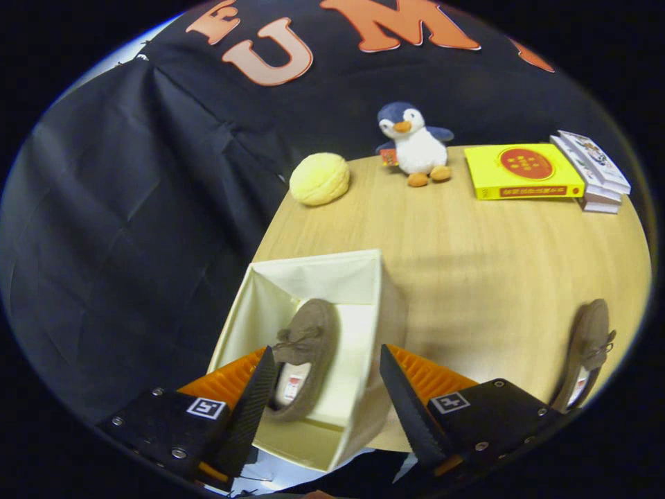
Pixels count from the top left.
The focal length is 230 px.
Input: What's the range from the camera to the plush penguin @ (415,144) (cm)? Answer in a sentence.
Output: The plush penguin @ (415,144) sits about 44.3 centimetres away.
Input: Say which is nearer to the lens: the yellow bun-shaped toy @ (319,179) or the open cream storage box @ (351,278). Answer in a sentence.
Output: The open cream storage box is closer.
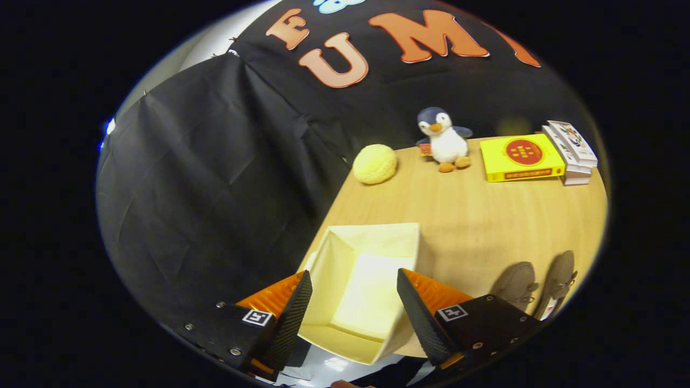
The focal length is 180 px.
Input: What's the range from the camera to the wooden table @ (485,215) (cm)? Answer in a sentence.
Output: The wooden table @ (485,215) sits about 35.4 centimetres away.
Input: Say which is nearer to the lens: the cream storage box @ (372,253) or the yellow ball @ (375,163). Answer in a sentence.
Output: The cream storage box is closer.
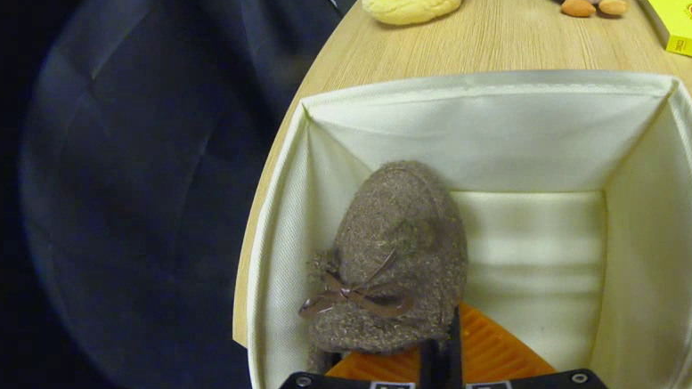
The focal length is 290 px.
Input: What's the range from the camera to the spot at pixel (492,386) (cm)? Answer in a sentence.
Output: The spot at pixel (492,386) sits about 5.8 centimetres away.
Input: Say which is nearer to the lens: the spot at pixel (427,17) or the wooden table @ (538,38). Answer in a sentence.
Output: The wooden table @ (538,38) is closer.
